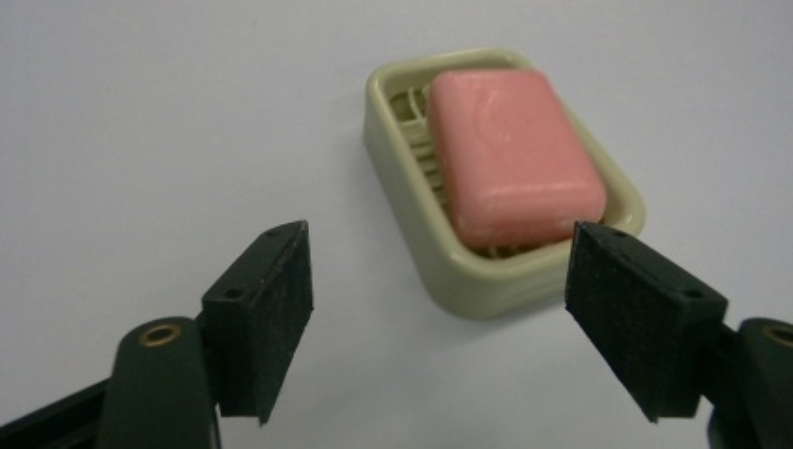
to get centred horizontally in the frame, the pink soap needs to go left.
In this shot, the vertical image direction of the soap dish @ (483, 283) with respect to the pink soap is down.
